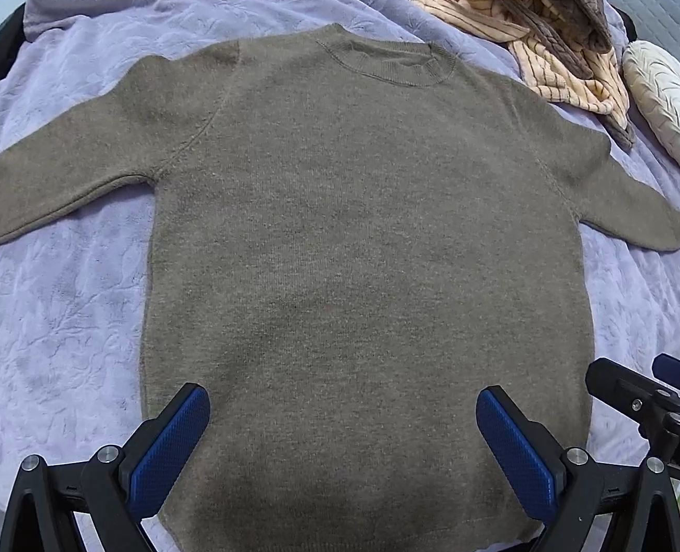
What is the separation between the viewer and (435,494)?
0.179 meters

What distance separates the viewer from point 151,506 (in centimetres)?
5.7

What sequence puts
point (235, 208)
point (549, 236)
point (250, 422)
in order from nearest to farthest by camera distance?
point (250, 422) < point (235, 208) < point (549, 236)

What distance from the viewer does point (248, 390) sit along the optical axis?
191 millimetres

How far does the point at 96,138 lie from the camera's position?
0.705ft

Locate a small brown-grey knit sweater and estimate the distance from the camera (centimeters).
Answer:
[364, 262], 22.5 centimeters

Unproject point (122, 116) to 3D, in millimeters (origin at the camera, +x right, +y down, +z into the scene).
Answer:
(-204, -154, 222)

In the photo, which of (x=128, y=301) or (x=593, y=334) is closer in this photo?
(x=128, y=301)

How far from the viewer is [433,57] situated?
0.292 metres

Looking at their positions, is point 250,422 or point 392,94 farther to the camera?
point 392,94

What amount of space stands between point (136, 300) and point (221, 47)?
0.262 metres

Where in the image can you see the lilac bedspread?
(47,334)

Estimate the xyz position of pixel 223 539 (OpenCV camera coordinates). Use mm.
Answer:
(-80, 179, 152)

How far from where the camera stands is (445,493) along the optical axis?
0.591 ft

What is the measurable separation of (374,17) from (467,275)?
333mm

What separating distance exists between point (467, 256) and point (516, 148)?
152mm

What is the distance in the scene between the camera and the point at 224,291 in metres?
0.205

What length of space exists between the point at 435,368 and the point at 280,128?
22.2cm

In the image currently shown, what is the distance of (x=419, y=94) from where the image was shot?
10.81 inches

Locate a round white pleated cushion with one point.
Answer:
[676, 116]
